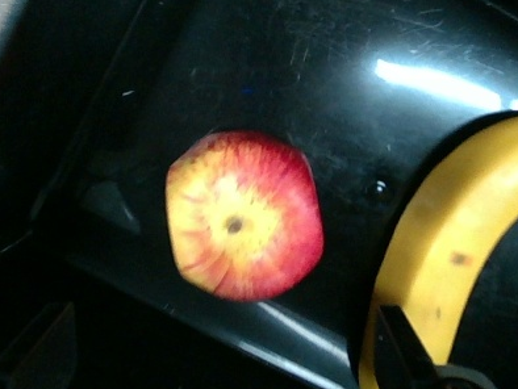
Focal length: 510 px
Input: Approach-axis distance from fingertips to the apple at (243, 231), please.
Output: approx. 0.037 m
Input: How much higher or lower than the tool line is the banana at (476, 214), as seen by the wrist camera?
Output: 0.024 m up
Input: Forward distance along the tool axis, fingertips to the banana at (476, 214)?
Output: approx. 0.065 m
Input: Move the end effector until it points at the apple at (243, 231) — how far in each direction, sideways and vertical?
Output: 0.005 m right, 0.024 m up
Input: Looking at the image, how far left or right of the fingertips is the banana at (476, 214)?
Output: 0.108 m right
